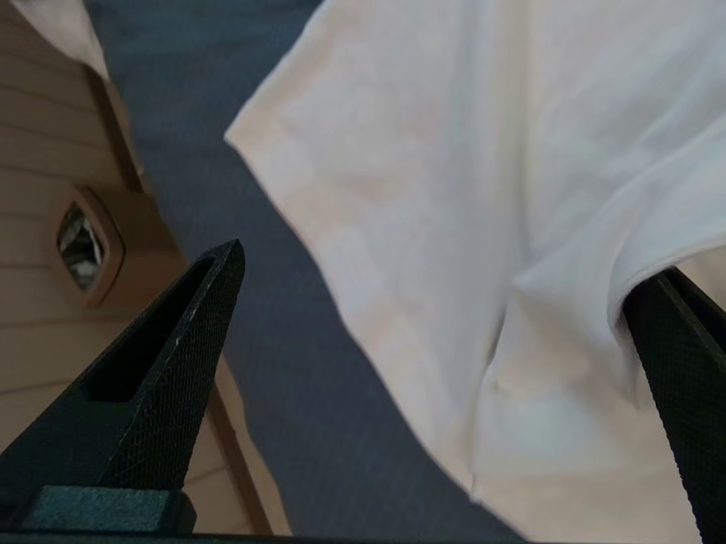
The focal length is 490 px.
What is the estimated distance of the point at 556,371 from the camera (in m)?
0.17

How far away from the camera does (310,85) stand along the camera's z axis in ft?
0.79

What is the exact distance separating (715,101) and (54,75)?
4.259 feet

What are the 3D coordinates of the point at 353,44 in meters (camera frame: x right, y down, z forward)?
(-0.004, -0.104, 0.227)

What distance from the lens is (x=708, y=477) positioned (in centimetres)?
8.3

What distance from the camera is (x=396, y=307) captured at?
0.692 feet

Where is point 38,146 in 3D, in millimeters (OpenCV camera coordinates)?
(-638, -248, 1006)

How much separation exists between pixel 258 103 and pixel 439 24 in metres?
0.10

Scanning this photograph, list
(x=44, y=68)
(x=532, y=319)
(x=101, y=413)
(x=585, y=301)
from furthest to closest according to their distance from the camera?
(x=44, y=68) → (x=532, y=319) → (x=585, y=301) → (x=101, y=413)

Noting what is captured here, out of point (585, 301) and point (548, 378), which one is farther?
point (548, 378)

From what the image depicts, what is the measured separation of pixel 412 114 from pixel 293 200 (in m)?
0.07

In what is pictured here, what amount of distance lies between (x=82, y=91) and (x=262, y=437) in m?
1.17

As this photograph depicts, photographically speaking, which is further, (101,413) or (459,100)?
(459,100)

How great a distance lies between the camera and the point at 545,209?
0.587 feet

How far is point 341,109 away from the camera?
0.23 meters

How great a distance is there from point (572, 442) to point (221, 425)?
37.20 inches

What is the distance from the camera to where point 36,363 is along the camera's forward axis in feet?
2.70

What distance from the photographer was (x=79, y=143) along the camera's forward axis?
1.08m

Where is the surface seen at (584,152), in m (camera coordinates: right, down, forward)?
(0.079, -0.043, 0.173)

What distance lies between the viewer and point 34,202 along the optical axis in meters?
0.94

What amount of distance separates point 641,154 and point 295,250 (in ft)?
0.51

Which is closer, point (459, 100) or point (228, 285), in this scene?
point (228, 285)

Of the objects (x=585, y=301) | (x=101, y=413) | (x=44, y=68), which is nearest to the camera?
(x=101, y=413)
